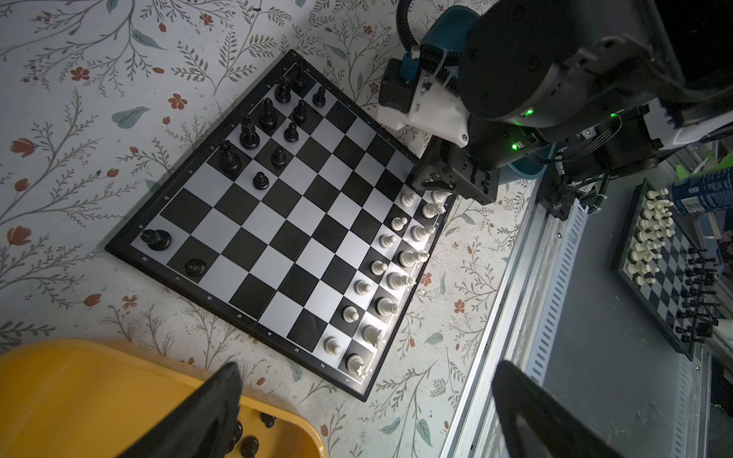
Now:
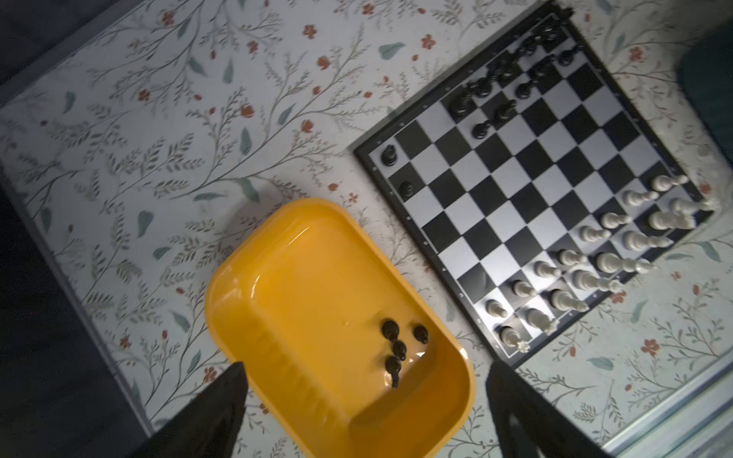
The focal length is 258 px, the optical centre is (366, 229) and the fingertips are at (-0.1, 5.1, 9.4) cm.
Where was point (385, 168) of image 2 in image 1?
[159, 254]
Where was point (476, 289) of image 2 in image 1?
[310, 335]
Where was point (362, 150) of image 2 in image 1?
[120, 242]
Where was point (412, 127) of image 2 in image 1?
[181, 197]
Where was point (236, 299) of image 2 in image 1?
out of view
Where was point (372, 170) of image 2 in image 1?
[142, 261]
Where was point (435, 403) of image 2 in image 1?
out of view
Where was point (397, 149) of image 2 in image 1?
[164, 229]
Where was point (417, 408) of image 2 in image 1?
out of view
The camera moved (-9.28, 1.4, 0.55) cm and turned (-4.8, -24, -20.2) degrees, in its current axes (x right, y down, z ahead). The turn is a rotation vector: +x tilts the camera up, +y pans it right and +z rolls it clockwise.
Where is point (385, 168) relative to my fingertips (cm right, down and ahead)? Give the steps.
In image 1: (159, 254)
Lens distortion: small
Without the rotation = (159, 254) rotated by (4.8, 24, 20.2) degrees = (302, 187)
Parallax in x = 302 - 385 = -83 px
Pixels from centre = 302 - 366 = -64 px
Depth = (focal length * move right - pixels from centre * move ahead) / parallax = (258 * (-9.28) - (-64) * 0.55) / (-83) = (-2394.24 - (-35.2)) / (-83) = -2359.04 / (-83) = 28.4 cm
Right of the camera ≈ 2.1 cm
Down from the camera ≈ -6.2 cm
From the fingertips = (right, down, depth) - fingertips = (2.1, -6.2, 28.4) - (-0.1, 5.1, 9.4) = (2.2, -11.3, 19.0) cm
If I closed now, would that point be between the fingertips? no
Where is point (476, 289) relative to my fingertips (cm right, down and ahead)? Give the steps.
In image 1: (310, 335)
Lens distortion: small
Without the rotation = (310, 335) rotated by (4.8, 24, 20.2) degrees = (390, 302)
Parallax in x = 390 - 476 = -86 px
Pixels from centre = 390 - 366 = 24 px
Depth = (focal length * move right - pixels from centre * move ahead) / parallax = (258 * (-9.28) - 24 * 0.55) / (-86) = (-2394.24 - 13.2) / (-86) = -2407.44 / (-86) = 28.0 cm
Right of the camera ≈ 11.9 cm
Down from the camera ≈ 6.1 cm
From the fingertips = (right, down, depth) - fingertips = (11.9, 6.1, 28.0) - (-0.1, 5.1, 9.4) = (12.0, 1.0, 18.6) cm
If I closed now, would that point be between the fingertips? no
